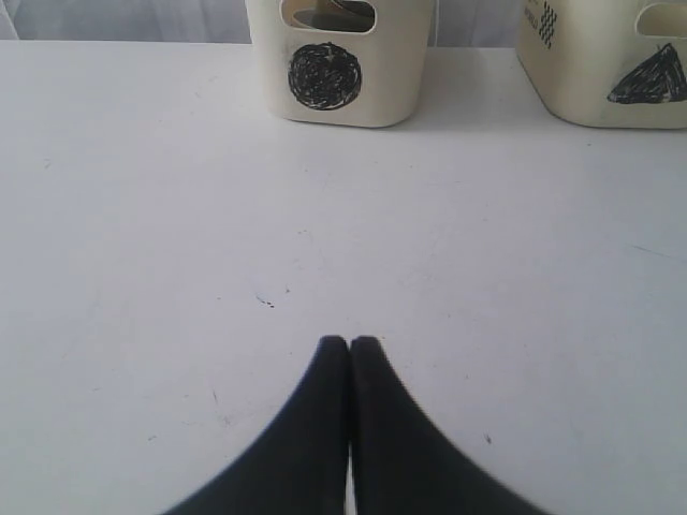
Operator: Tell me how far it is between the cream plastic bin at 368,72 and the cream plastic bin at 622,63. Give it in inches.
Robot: 8.3
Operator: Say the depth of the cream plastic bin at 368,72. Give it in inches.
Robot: 18.0
